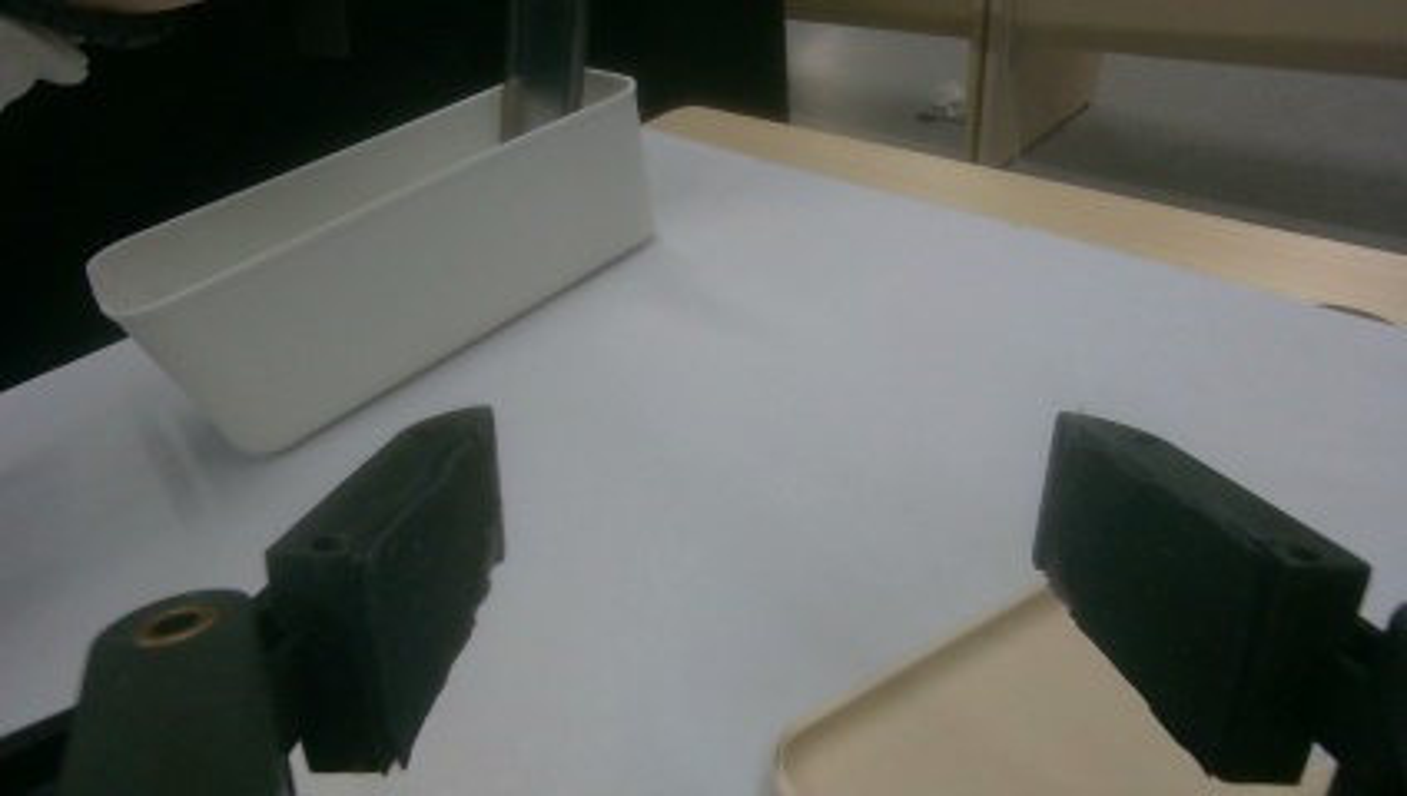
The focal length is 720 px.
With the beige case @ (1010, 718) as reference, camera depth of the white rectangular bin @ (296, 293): farther.
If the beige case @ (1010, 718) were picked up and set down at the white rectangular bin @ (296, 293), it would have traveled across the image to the left.
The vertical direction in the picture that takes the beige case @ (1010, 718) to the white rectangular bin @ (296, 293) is up.
